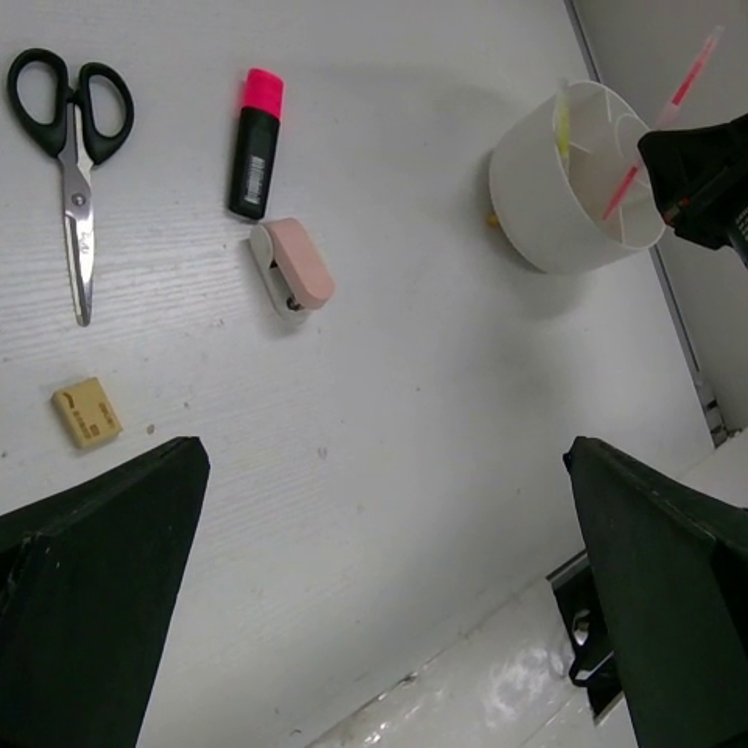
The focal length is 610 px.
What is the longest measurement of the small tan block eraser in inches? 1.3 inches.
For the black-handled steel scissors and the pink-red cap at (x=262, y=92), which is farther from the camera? The pink-red cap.
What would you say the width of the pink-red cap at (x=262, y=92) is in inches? 1.0 inches.
